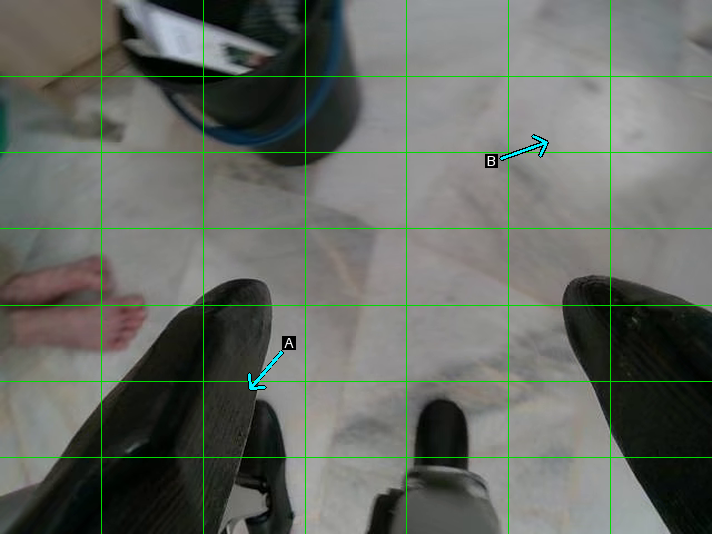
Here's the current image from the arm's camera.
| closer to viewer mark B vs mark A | mark A |
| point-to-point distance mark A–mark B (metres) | 0.704 |
